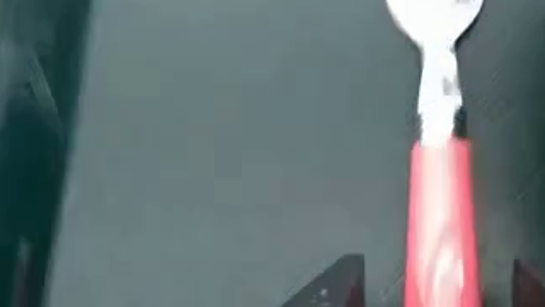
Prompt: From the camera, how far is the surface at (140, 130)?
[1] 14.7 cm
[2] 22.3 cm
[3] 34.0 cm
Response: 1

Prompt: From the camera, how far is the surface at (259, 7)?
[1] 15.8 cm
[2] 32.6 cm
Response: 1

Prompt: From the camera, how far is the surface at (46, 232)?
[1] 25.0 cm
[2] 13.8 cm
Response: 2

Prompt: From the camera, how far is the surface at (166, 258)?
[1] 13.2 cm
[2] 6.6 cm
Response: 1

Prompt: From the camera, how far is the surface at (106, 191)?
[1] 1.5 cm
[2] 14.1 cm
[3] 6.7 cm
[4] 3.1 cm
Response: 2

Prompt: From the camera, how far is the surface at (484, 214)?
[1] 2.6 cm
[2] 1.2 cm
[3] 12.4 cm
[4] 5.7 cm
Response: 3

